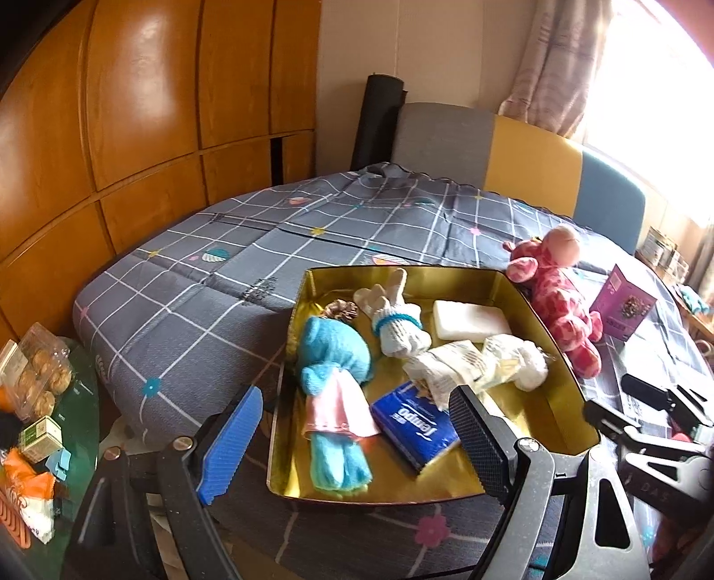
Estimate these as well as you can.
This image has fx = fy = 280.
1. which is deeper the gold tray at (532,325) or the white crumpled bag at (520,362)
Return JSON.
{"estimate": "gold tray"}
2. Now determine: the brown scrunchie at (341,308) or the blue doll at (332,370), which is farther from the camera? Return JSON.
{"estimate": "brown scrunchie"}
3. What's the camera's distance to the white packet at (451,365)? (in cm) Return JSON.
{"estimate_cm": 23.4}
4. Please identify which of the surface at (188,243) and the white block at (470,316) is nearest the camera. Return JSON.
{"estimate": "white block at (470,316)"}
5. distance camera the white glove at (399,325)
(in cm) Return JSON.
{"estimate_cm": 26.9}
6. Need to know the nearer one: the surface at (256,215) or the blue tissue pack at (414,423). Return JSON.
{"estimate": "blue tissue pack at (414,423)"}
